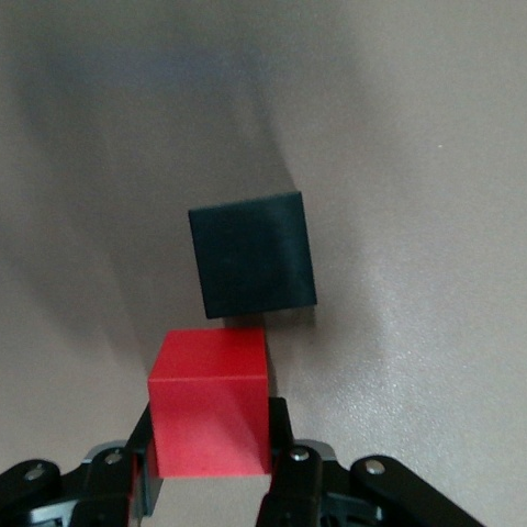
Operator: Across, is the black cube @ (253, 253) bigger than 0.019 metres?
Robot: Yes.
Operator: More than 0.019 metres wide: is that true of the red cube @ (211, 417)?
Robot: Yes.
